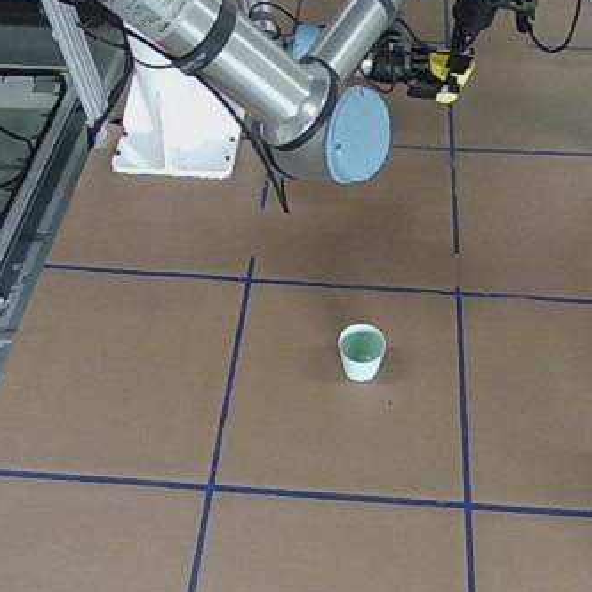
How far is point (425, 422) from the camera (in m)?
1.086
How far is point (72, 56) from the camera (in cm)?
130.4
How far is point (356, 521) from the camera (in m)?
0.991
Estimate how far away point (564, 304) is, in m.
1.220
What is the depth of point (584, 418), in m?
1.089
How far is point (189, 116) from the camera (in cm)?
138.4
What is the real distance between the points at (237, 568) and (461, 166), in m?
0.939
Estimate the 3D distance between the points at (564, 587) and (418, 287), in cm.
55.9
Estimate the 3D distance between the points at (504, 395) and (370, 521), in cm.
31.8
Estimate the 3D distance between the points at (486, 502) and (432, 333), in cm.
31.3
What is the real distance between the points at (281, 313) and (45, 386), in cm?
42.4
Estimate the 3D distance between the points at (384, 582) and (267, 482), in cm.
23.0
